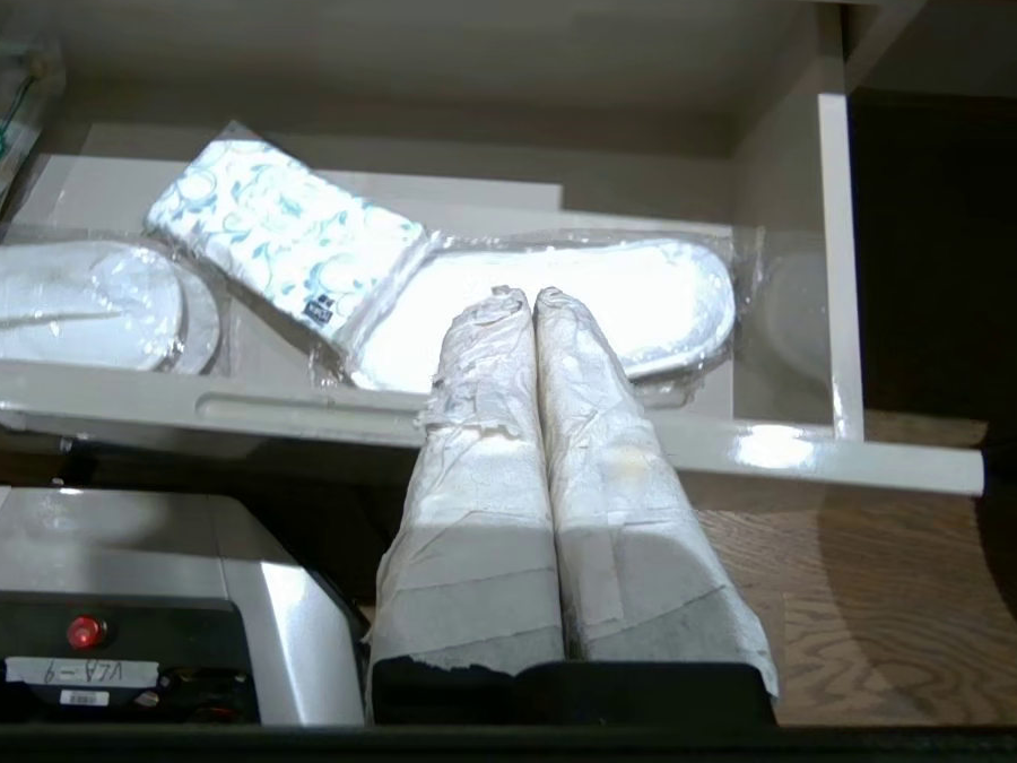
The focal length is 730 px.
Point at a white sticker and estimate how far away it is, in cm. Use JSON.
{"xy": [34, 670], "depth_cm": 60.4}
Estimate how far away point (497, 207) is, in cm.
55.4
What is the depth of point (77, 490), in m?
0.64
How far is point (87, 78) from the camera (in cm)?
55.7
